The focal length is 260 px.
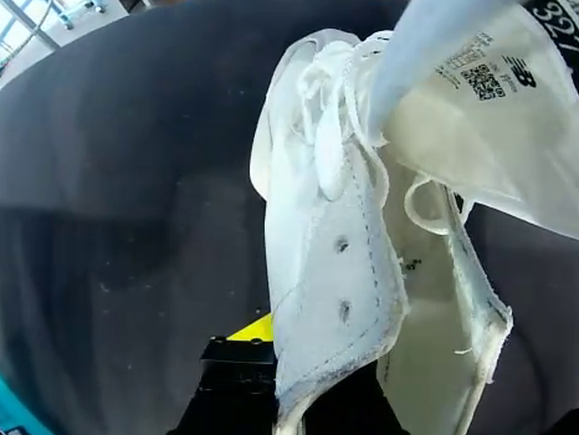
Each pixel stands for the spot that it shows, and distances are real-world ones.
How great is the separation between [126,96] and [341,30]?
0.23 meters

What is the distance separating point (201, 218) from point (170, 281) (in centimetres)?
5.5

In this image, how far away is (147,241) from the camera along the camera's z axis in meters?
0.19

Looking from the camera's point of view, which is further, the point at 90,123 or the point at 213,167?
the point at 90,123

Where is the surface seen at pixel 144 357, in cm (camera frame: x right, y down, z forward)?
(-12.2, 11.9, 17.5)

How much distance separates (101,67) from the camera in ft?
0.76

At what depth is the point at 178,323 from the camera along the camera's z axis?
0.18 metres

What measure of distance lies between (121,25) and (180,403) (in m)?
0.47

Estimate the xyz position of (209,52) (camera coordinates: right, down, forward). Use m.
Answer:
(-0.080, -0.162, 0.214)

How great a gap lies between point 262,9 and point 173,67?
0.12m

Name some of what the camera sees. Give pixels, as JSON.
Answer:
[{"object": "tongue", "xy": [542, 68]}]

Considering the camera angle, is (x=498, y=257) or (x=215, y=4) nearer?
(x=498, y=257)

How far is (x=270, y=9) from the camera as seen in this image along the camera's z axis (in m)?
0.22

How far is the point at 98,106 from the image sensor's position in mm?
220

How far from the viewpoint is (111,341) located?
179 mm

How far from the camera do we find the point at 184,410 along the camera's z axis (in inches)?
6.50

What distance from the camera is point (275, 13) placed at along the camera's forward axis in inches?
8.54

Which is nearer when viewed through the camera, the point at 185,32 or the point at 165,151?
the point at 165,151
